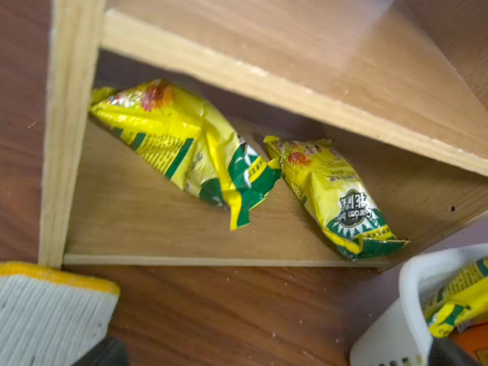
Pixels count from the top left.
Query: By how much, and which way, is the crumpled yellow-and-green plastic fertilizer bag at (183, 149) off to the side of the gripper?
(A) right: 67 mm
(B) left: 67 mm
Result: B
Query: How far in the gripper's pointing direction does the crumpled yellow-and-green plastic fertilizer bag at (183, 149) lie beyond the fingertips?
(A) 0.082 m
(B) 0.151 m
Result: B
